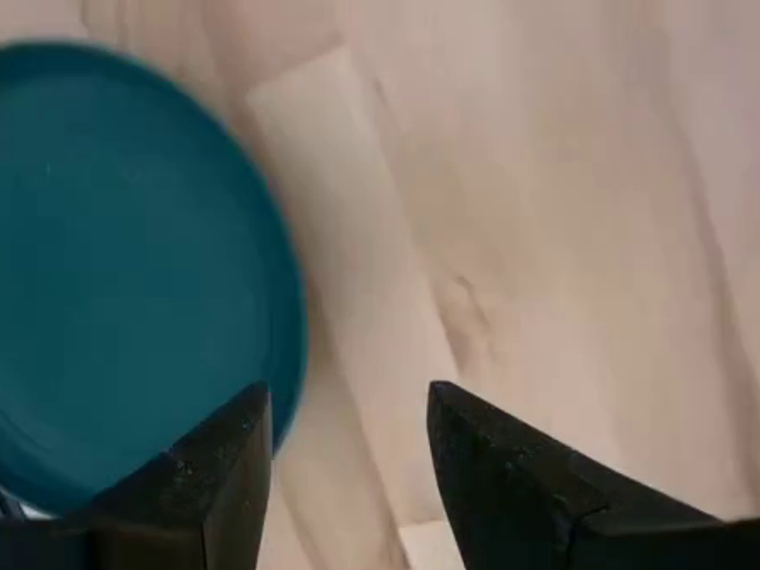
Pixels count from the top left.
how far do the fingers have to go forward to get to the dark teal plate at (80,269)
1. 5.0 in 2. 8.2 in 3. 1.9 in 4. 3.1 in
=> 1. 5.0 in
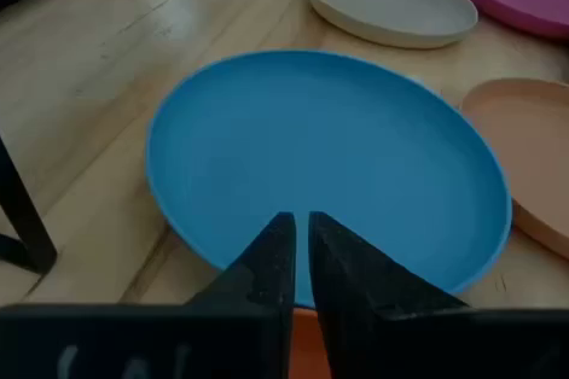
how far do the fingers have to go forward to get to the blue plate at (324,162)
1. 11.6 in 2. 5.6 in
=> 2. 5.6 in
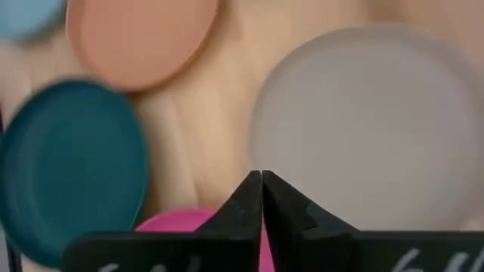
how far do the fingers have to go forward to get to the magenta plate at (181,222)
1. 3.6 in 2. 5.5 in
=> 1. 3.6 in
